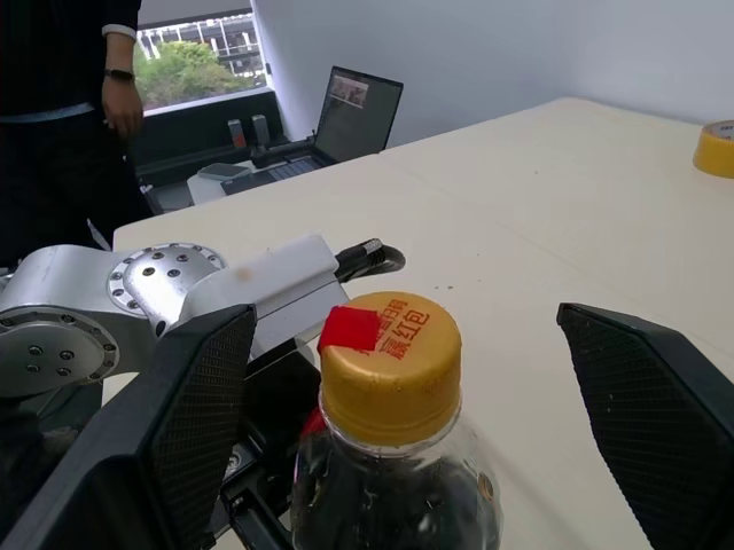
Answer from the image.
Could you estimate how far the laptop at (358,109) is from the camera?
The camera is separated from the laptop at (358,109) by 89.1 centimeters.

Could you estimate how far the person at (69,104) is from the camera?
The camera is separated from the person at (69,104) by 87.7 centimeters.

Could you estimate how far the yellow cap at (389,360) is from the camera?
The camera is separated from the yellow cap at (389,360) by 8.2 centimeters.

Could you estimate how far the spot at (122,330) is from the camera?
The camera is separated from the spot at (122,330) by 20.0 centimeters.

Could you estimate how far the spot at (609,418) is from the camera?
The camera is separated from the spot at (609,418) by 8.3 centimeters.

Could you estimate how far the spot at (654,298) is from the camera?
The camera is separated from the spot at (654,298) by 32.9 centimeters.

